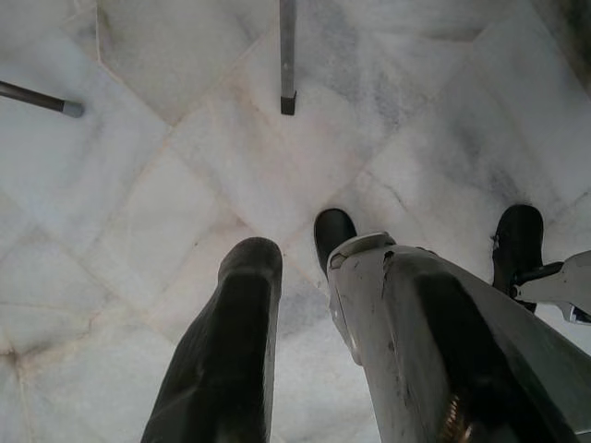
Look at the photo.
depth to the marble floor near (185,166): 25 inches.
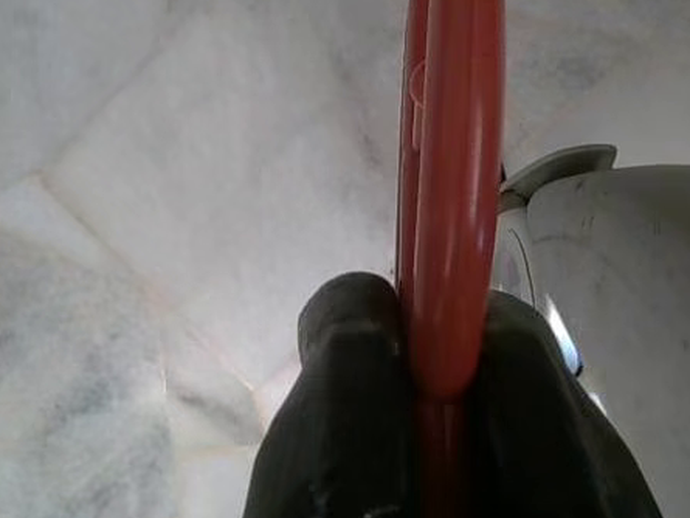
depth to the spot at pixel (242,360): 27 inches.
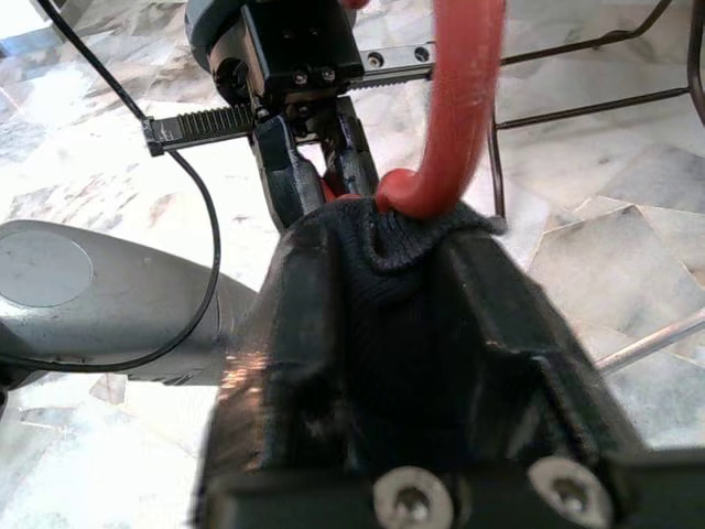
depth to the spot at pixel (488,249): 3 inches.
